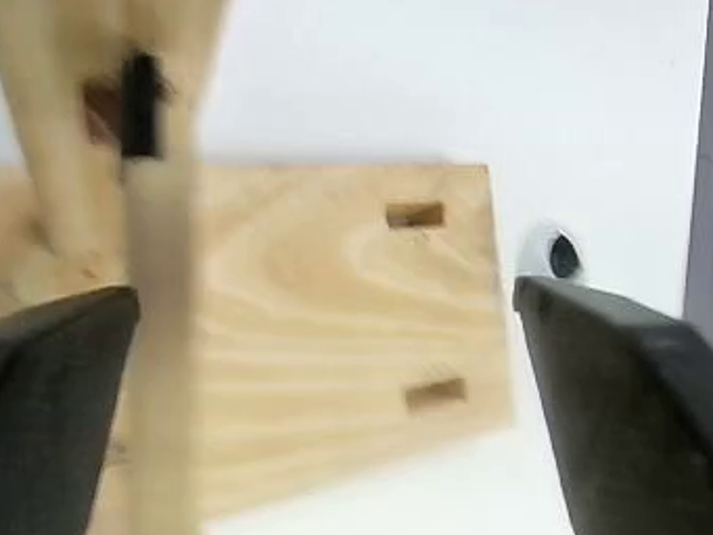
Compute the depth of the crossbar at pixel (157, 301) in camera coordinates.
11 centimetres.
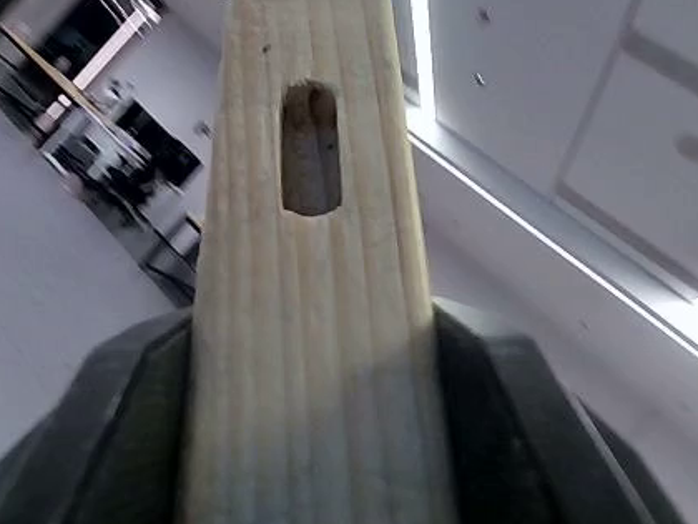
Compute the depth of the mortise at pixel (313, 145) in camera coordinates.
11 centimetres.
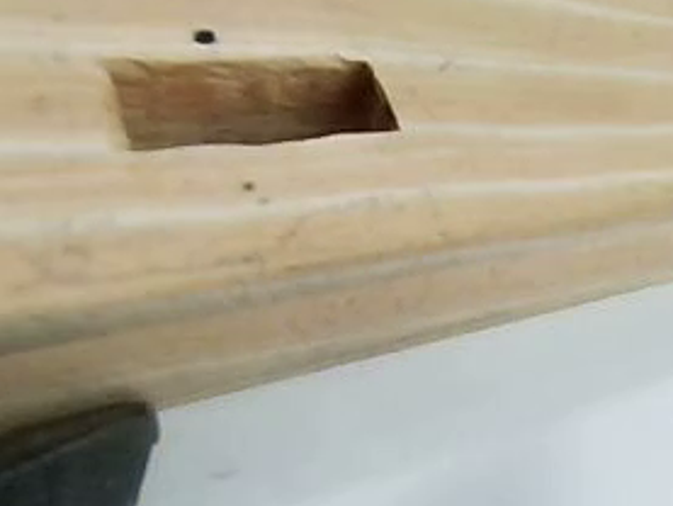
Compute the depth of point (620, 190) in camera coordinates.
11 centimetres.
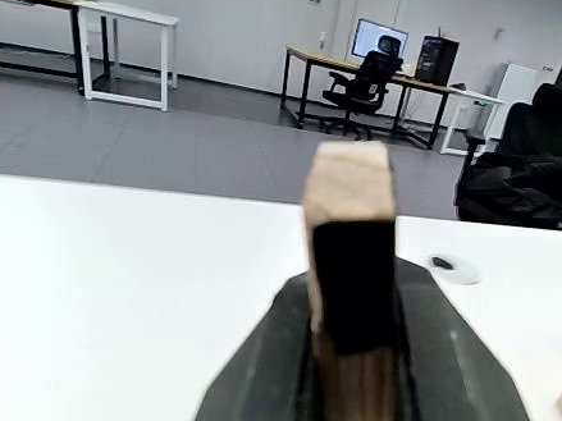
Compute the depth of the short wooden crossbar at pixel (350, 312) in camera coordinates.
6 centimetres.
